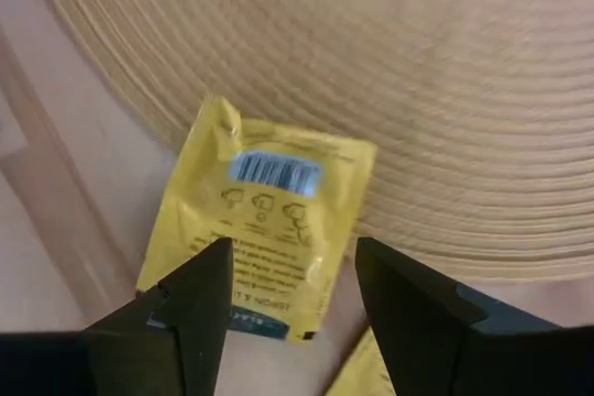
How far should the hand move laterally to line up with the yellow tea sachet? left: 0.5 inches
From the fingertips, how far forward (along the gripper axis) is the yellow tea sachet? approx. 0.5 inches
